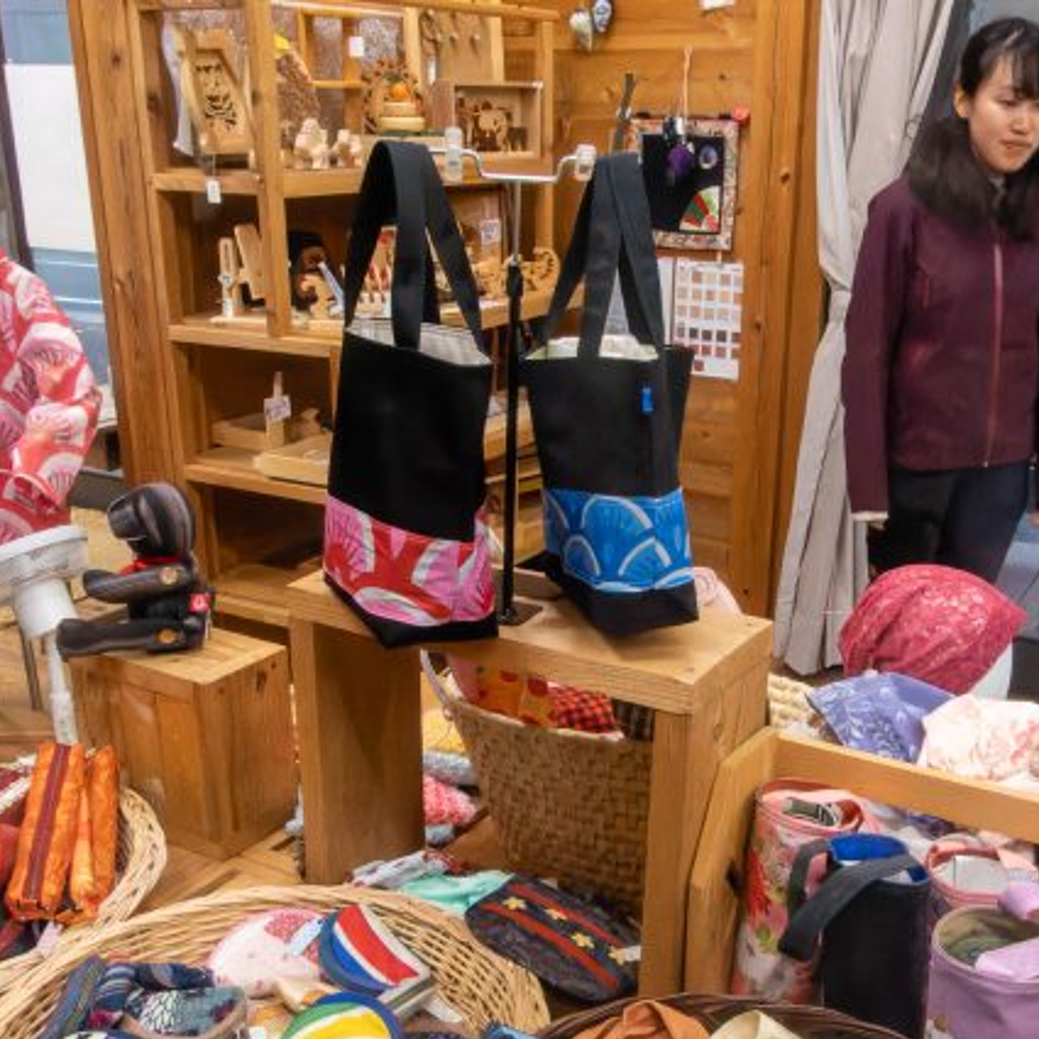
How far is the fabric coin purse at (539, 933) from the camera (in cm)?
119.9
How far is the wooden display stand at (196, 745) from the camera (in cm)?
147.5
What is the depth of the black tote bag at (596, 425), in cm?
100.5
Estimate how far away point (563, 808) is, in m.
1.271
